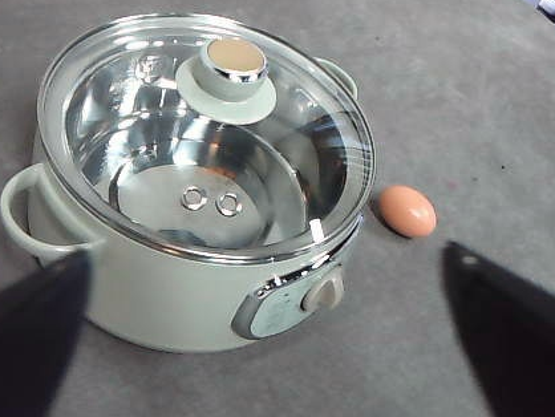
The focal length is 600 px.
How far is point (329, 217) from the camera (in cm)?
41.3
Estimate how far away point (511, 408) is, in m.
0.10
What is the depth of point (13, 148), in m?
0.54
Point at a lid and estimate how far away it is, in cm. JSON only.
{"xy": [209, 141], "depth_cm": 55.6}
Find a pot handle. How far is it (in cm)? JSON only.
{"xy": [25, 181], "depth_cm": 37.1}
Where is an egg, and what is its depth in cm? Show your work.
Pixel: (406, 209)
Opposite edges: (385, 189), (429, 233)
Size in the image = sqrt((429 - 385)^2 + (233 - 189)^2) = 62 px
Real size ≈ 5.8 cm
Depth = focal length * real size / size in the image = 600 * 5.8 / 62 = 56.1 cm
